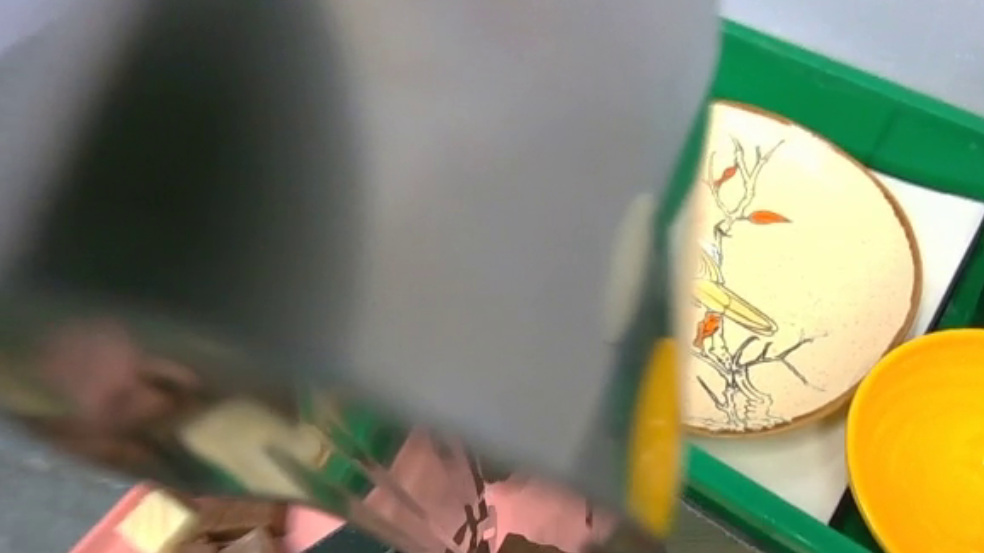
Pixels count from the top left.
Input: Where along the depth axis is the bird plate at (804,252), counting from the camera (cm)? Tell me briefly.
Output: The estimated depth of the bird plate at (804,252) from the camera is 33.7 centimeters.
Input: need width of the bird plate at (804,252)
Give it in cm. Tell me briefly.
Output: Width-wise, the bird plate at (804,252) comes in at 10.7 centimeters.
